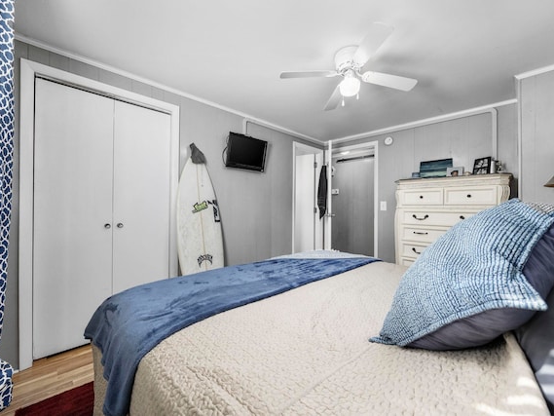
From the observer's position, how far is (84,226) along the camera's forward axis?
227cm

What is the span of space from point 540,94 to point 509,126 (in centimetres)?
73

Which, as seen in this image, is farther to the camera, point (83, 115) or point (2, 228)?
point (83, 115)

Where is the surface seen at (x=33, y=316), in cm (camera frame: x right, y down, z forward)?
(-184, 82, 204)

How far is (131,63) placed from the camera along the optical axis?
2291 mm

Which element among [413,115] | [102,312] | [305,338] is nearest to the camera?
[305,338]

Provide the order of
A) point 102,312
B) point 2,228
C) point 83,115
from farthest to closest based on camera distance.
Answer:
point 83,115, point 2,228, point 102,312

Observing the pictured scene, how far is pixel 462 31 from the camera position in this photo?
169 centimetres

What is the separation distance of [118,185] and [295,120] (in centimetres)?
225

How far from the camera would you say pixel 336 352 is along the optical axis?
2.31ft

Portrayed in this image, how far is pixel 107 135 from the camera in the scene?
2.38 meters

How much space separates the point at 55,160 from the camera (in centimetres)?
214

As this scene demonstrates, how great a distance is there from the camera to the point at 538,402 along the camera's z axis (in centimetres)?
41

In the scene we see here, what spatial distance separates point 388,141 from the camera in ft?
12.1

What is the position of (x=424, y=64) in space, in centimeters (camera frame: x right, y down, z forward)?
(126, -122, 210)

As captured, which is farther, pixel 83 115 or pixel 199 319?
pixel 83 115

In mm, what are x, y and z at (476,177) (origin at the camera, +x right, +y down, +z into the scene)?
(2039, -307, 2485)

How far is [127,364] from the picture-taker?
2.72ft

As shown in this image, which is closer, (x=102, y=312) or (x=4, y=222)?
(x=102, y=312)

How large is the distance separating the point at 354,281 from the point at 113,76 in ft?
8.83

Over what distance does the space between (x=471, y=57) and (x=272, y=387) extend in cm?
267

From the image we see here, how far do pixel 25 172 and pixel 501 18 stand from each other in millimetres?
3455

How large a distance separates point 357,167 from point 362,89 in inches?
88.9
